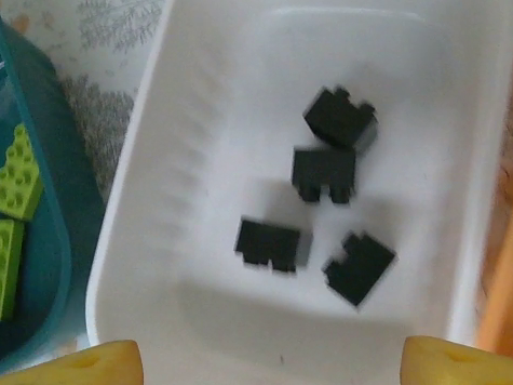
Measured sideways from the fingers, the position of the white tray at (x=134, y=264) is 7 centimetres to the left.
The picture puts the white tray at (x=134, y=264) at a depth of 22 centimetres.
